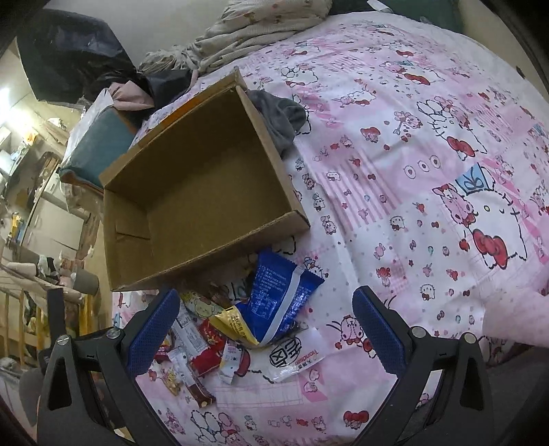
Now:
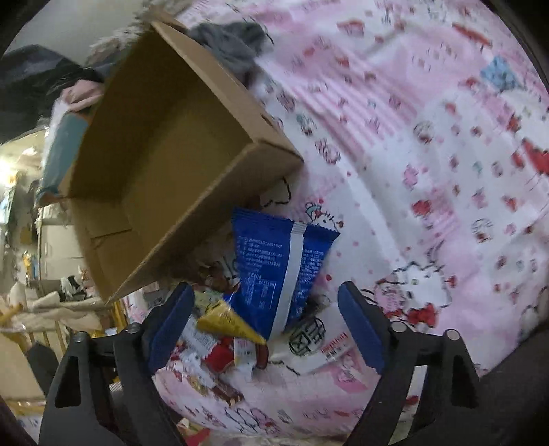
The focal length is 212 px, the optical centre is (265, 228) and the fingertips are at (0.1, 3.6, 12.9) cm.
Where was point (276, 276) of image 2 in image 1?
[278, 297]
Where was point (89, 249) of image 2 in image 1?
[110, 241]
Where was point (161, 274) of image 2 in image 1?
[176, 283]
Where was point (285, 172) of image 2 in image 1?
[294, 232]
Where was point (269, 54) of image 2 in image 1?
[305, 137]
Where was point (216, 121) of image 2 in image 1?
[255, 180]
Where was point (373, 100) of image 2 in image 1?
[368, 194]
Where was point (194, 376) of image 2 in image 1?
[173, 374]
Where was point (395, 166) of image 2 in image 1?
[371, 242]
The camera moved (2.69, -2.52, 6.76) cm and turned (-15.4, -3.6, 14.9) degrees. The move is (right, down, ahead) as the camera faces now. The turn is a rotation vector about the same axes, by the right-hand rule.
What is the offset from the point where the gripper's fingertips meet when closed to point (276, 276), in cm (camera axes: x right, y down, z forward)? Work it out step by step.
Same point in image 1: (278, 297)
Lens distortion: small
Without the rotation = (278, 297) rotated by (15.4, 3.6, -14.9) degrees = (300, 232)
Shift in y = 232 − 276 = -44 px
Pixels from centre = 232 − 228 = 4 px
Depth = (focal length × move down − pixels from centre × move ahead) / shift = (212 × (-2.52) − 4 × 6.76) / (-44) = (-534.24 − 27.04) / (-44) = -561.28 / (-44) = 12.8 cm
Right of the camera = (x − centre x) × depth / focal length = (276 − 265) × 12.8 / 212 = 0.7 cm
Down from the camera = (y − centre y) × depth / focal length = (276 − 228) × 12.8 / 212 = 2.9 cm
From the fingertips = (right, down, depth) − fingertips = (0.7, 2.9, 12.8) − (0.1, 3.6, 12.9) = (0.6, -0.7, -0.1) cm
Would closing now pinch that exact spot? yes
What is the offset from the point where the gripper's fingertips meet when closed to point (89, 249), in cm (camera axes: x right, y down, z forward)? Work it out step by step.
Same point in image 1: (110, 241)
Lens distortion: too large to triangulate
Depth by eye ≈ 21.9 cm
Right of the camera ≈ -24.9 cm
Down from the camera ≈ 3.0 cm
From the fingertips = (right, down, depth) − fingertips = (-24.9, 3.0, 21.9) − (0.1, 3.6, 12.9) = (-25.0, -0.6, 9.0) cm
Would closing now pinch that exact spot? no
